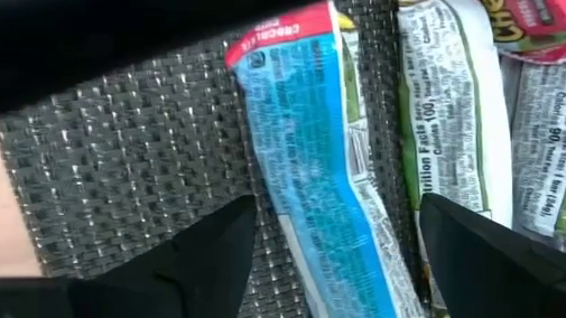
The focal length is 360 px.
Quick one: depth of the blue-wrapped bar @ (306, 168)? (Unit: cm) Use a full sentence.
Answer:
The camera's distance to the blue-wrapped bar @ (306, 168) comes out to 10.5 cm.
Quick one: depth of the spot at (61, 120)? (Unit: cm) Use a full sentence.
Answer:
The camera's distance to the spot at (61, 120) comes out to 10.4 cm.
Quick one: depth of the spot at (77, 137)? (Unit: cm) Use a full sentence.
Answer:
The camera's distance to the spot at (77, 137) comes out to 10.6 cm.
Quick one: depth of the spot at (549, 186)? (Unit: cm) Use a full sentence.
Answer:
The camera's distance to the spot at (549, 186) comes out to 12.1 cm.
